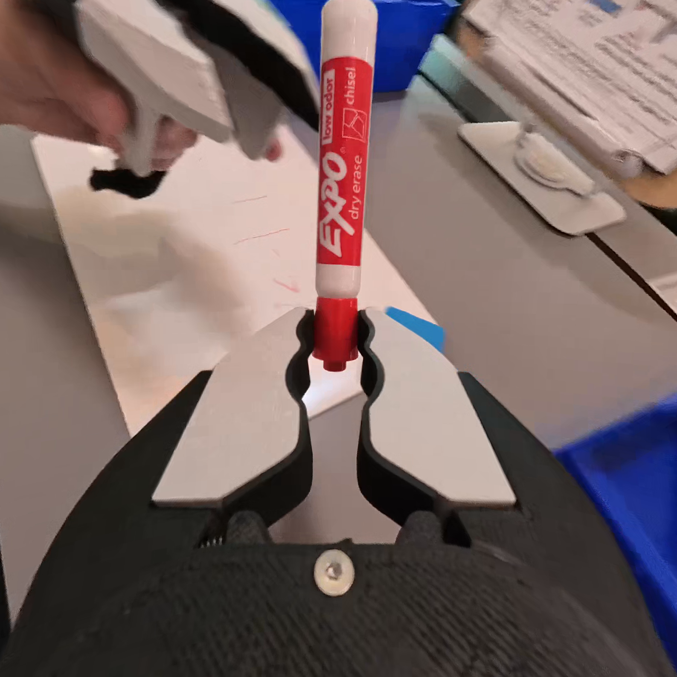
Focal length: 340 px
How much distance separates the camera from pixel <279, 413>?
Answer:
Looks like 8.2 centimetres.
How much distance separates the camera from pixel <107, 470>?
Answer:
Looks like 6.8 centimetres.
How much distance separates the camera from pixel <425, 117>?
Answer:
Looks like 48.5 centimetres.
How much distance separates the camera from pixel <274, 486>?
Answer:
Looks like 6.9 centimetres.
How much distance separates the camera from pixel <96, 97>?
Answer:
Looks like 13.2 centimetres.
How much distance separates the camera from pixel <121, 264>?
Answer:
Looks like 24.3 centimetres.
